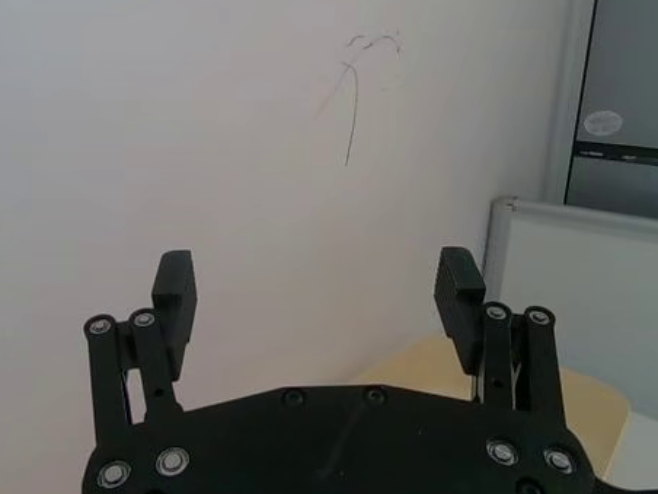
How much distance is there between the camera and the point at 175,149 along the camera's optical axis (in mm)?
438

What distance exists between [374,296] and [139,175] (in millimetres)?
398

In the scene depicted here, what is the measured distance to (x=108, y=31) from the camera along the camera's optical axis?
1.205 ft

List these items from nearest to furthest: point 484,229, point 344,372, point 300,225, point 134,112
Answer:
point 134,112 < point 300,225 < point 344,372 < point 484,229

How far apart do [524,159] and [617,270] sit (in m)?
0.279

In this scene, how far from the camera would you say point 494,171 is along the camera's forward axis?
970 mm

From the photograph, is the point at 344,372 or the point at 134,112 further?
the point at 344,372

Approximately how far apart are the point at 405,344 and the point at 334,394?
0.728 metres

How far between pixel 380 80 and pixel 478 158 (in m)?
0.321

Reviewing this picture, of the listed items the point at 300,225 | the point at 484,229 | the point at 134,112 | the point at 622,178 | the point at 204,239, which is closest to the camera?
the point at 134,112

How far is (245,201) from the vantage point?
0.515 meters

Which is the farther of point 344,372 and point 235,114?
point 344,372

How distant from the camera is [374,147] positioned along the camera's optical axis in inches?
26.13

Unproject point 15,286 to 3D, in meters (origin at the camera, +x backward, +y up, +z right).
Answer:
(-0.360, -0.025, -0.201)

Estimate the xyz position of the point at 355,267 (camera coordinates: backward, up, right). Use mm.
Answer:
(-692, -24, 32)

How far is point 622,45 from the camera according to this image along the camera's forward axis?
1.148m

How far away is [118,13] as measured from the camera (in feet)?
1.212

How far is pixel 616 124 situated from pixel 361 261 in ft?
2.562

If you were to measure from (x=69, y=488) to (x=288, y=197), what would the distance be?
1.005 ft

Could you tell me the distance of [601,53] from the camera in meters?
1.168

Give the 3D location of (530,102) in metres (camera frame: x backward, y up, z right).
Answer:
(-1.040, 0.263, 0.367)

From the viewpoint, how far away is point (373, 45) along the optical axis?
61.1 centimetres

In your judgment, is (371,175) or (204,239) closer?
(204,239)
